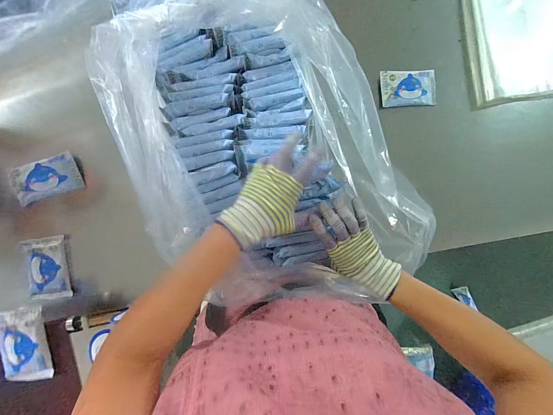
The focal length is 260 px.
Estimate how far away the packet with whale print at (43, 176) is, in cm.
56.8
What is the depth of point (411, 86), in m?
0.623
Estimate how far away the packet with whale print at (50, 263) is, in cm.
56.5
